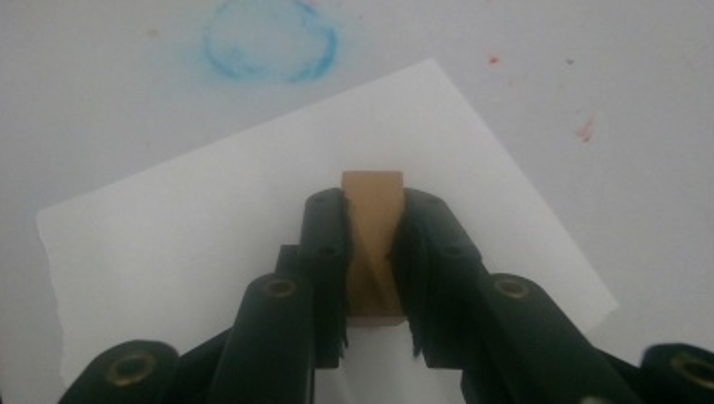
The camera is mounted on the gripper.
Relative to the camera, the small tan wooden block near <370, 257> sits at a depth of 3.8 inches.
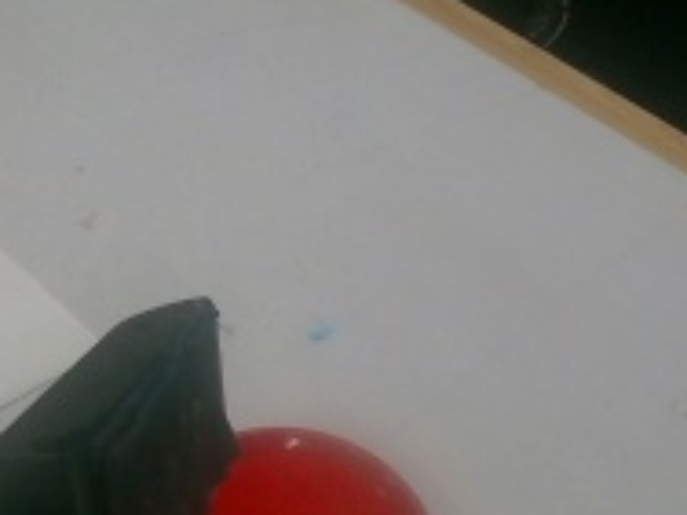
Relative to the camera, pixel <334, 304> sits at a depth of 11.6 inches.
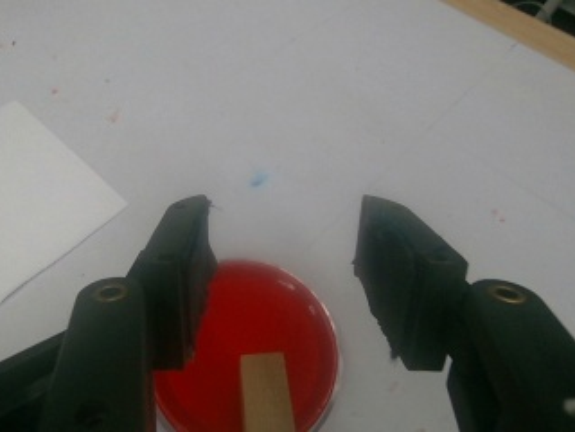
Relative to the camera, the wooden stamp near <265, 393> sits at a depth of 4.9 inches.
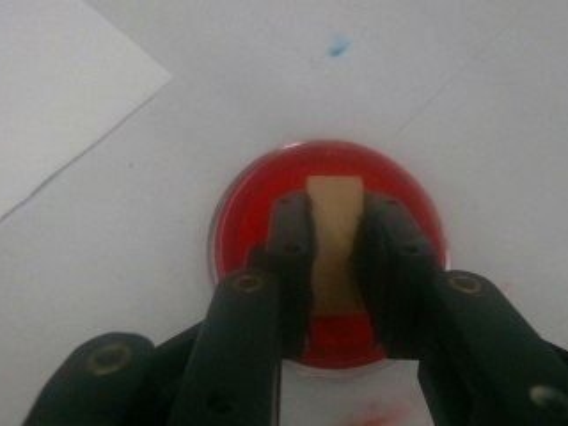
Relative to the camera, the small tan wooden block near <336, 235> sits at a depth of 3.9 inches.
